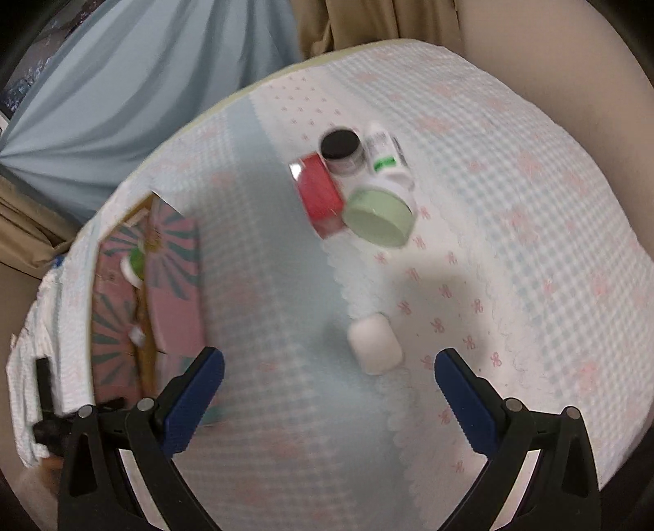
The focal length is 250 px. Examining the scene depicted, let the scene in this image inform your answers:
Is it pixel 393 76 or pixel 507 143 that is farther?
pixel 393 76

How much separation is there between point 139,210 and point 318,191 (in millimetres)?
274

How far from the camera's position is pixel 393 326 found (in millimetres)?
244

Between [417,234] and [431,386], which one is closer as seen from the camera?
[431,386]

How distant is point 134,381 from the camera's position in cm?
27.8

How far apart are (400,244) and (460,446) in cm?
22.3

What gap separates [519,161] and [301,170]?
12.27 inches

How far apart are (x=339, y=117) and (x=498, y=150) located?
0.259m

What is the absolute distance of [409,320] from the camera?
242mm

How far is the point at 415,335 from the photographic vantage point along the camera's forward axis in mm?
235

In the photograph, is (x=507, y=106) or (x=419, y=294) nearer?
(x=419, y=294)

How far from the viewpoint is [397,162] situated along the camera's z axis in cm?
25.6

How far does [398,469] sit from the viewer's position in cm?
19.1

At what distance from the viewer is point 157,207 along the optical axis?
0.919 ft

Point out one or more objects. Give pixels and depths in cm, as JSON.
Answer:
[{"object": "green label", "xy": [386, 161], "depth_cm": 25.8}, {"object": "red box", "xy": [321, 196], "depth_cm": 27.2}, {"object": "bed", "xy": [511, 245], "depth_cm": 22.9}, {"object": "pale green lidded jar", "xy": [378, 219], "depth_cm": 22.7}, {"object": "small white container", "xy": [374, 345], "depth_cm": 24.3}, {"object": "black-lidded jar", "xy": [341, 147], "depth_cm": 28.6}]

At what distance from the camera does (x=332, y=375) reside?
0.803 ft

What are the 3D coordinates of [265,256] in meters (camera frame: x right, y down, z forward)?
(-0.078, -0.026, 0.308)

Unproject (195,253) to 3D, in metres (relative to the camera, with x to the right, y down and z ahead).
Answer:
(-0.196, -0.035, 0.336)
